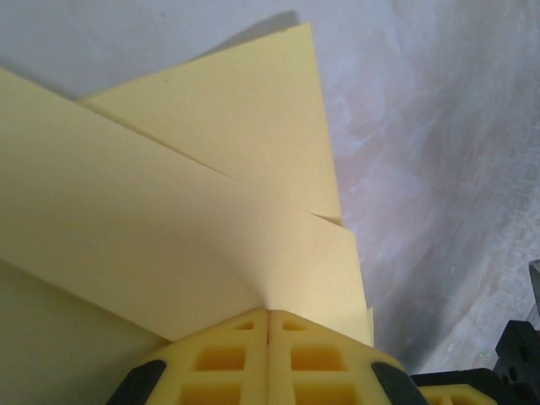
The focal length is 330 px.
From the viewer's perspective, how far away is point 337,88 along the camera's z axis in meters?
0.093

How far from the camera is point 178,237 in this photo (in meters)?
0.070

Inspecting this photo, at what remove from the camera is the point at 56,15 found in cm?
4.9

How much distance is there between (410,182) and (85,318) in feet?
0.401

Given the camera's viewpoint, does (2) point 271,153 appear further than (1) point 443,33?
No

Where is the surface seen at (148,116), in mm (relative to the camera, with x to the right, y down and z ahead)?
(-21, -16, 61)

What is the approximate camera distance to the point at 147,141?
2.43 inches

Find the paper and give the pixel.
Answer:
(194, 212)

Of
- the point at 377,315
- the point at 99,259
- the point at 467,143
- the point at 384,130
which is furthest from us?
the point at 467,143

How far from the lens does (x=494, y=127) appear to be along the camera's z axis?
7.47 inches

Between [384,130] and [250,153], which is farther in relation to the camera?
[384,130]

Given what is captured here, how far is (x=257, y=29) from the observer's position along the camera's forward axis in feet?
0.237

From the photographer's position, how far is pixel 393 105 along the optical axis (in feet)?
0.375

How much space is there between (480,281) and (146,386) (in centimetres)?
26.1

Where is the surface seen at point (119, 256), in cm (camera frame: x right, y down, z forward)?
(-2.8, 1.0, 6.3)

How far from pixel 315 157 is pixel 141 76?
0.051 m

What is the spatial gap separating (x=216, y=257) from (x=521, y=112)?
241 mm

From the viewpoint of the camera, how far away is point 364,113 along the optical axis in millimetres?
104
